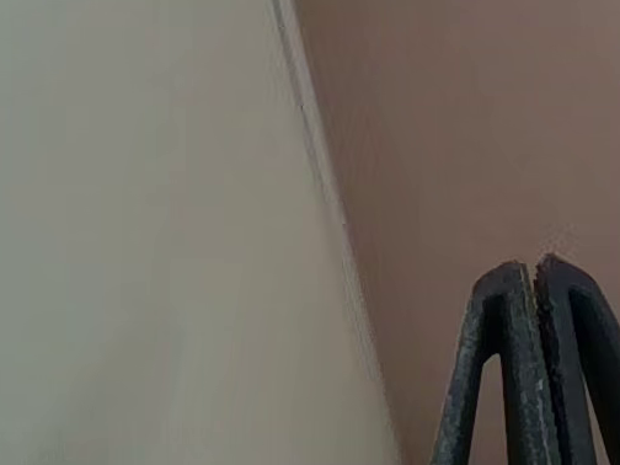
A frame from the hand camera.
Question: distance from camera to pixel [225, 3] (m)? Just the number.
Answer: 0.37

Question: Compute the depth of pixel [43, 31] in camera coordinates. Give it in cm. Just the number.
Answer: 24

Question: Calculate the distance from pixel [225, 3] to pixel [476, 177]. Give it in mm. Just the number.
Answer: 257

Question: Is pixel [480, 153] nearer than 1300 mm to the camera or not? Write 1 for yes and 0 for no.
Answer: 1

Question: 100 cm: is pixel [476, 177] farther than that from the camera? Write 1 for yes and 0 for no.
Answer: 0

